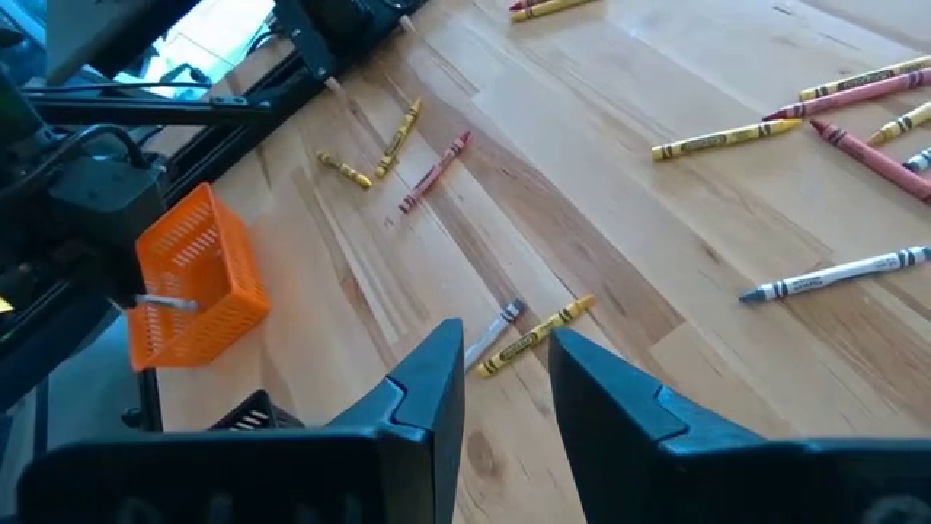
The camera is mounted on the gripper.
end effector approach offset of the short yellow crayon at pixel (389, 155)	358 millimeters.
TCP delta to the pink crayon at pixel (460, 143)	24 millimeters left, 8 millimeters up and 332 millimeters forward.
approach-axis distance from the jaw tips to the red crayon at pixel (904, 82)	211 millimeters.
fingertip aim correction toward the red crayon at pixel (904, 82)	252 millimeters right and 59 millimeters up.
